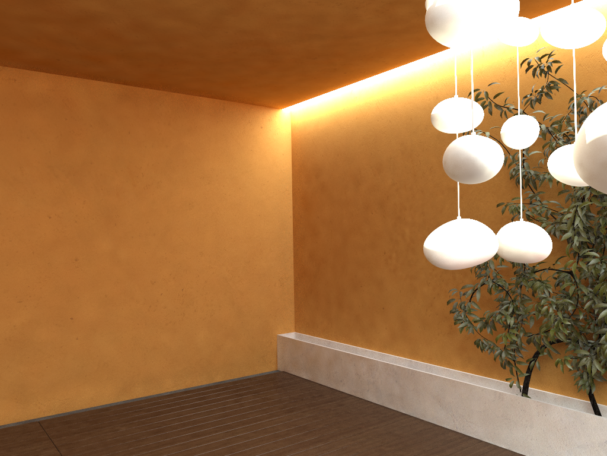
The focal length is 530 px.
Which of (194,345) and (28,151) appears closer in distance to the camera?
(28,151)

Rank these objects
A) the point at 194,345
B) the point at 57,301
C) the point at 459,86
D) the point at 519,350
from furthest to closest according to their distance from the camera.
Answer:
the point at 194,345
the point at 57,301
the point at 459,86
the point at 519,350

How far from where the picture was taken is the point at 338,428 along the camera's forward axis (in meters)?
4.13

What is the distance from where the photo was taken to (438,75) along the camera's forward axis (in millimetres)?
4448

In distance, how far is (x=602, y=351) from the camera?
9.78 feet

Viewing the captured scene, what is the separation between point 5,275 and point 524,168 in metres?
4.23

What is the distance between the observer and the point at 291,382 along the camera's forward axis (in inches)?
215

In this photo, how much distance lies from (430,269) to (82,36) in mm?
3296

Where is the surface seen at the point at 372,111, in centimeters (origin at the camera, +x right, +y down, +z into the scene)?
(67, -113, 510)

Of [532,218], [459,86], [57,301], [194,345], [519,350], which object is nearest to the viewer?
[532,218]

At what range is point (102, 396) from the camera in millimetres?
4859

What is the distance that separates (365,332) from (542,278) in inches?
76.6

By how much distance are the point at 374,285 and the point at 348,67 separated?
6.67ft

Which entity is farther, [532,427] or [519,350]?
[519,350]

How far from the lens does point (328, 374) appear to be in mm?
5266

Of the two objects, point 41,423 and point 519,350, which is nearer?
point 519,350

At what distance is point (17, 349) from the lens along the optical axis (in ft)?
14.6

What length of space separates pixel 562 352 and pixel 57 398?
4.12 m

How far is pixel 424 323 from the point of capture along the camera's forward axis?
181 inches

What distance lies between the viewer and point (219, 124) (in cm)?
563

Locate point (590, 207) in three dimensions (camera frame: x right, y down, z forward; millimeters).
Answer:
(1888, -134, 3456)

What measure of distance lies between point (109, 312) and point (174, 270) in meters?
0.73

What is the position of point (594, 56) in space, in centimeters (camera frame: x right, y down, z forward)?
(190, -112, 343)
